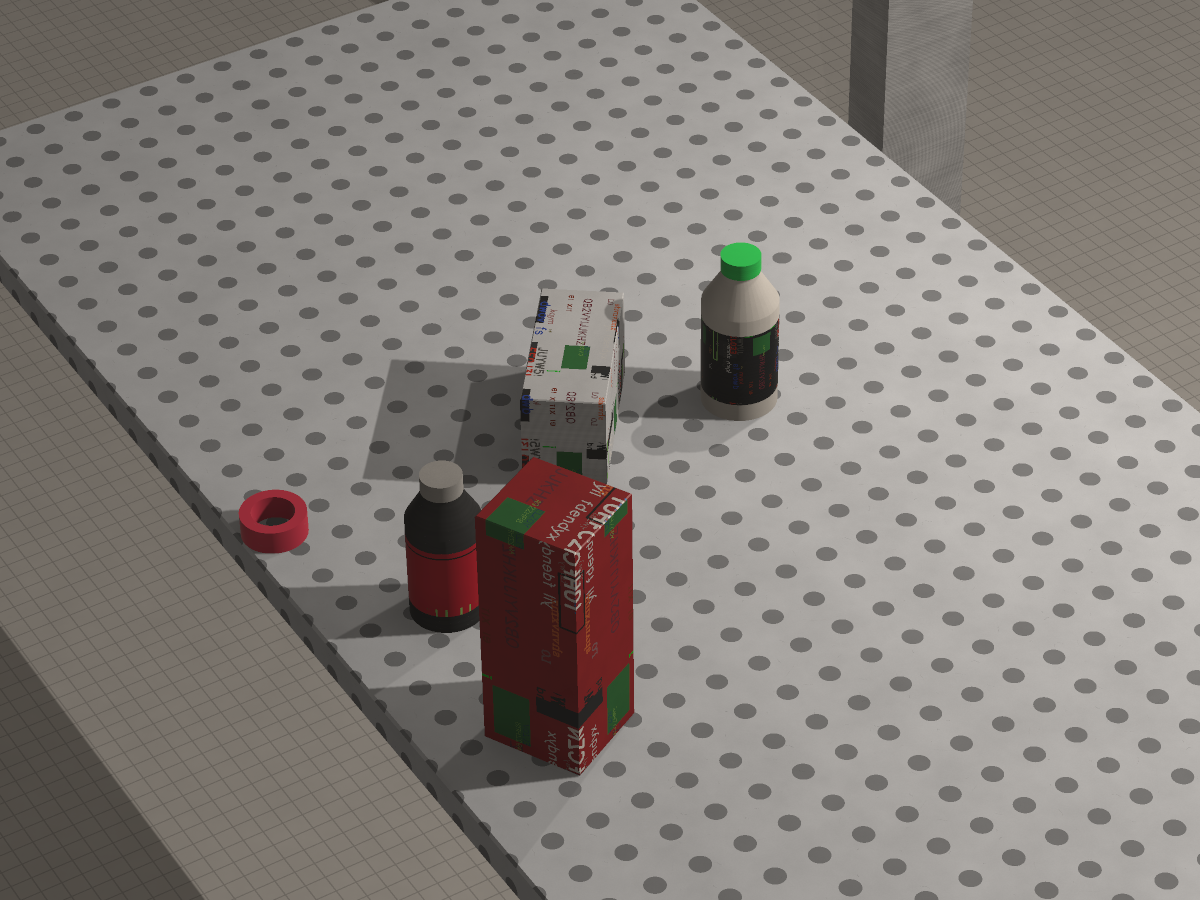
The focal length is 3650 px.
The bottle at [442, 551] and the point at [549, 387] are 0.2 m apart.
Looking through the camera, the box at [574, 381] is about 2.6 m away.
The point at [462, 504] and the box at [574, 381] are 0.2 m apart.
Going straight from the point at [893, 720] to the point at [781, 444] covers 0.3 m.
